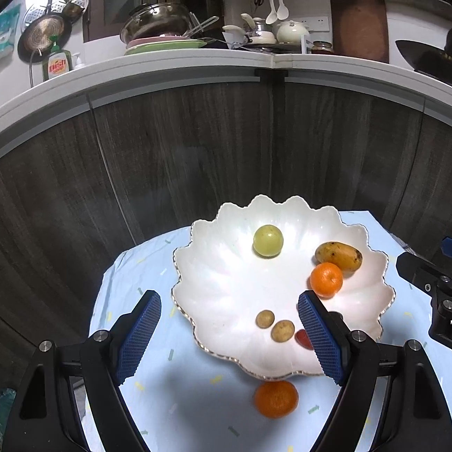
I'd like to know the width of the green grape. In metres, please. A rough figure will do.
~0.05 m
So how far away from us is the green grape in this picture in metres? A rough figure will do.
~0.31 m
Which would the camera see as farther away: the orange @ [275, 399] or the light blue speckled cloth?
the light blue speckled cloth
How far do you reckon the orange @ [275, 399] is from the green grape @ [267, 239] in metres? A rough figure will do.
~0.21 m
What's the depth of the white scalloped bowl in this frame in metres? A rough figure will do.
~0.30 m
